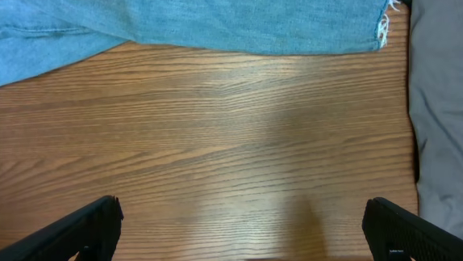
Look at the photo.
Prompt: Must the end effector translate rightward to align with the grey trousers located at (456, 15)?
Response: yes

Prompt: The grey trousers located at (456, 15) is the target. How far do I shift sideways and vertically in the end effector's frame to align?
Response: Right by 24.0 centimeters, then up by 5.1 centimeters.

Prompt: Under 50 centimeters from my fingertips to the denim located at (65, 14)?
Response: yes

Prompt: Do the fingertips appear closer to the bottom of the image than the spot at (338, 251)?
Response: No.

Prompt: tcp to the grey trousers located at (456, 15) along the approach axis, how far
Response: About 24.1 centimeters.

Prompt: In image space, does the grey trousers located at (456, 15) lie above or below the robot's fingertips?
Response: Above.

